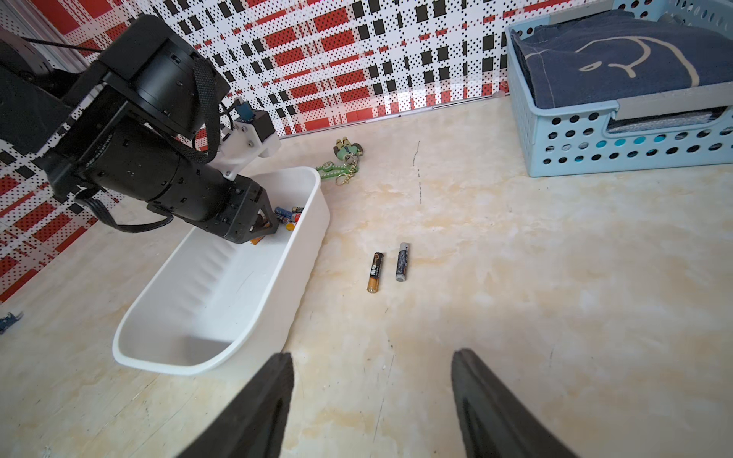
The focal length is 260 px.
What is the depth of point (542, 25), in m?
0.415
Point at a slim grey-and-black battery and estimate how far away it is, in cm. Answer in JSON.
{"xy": [401, 275], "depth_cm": 26.5}
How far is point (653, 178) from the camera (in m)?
0.264
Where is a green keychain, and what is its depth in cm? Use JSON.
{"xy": [347, 150], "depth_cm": 45.0}
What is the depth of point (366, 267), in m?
0.294
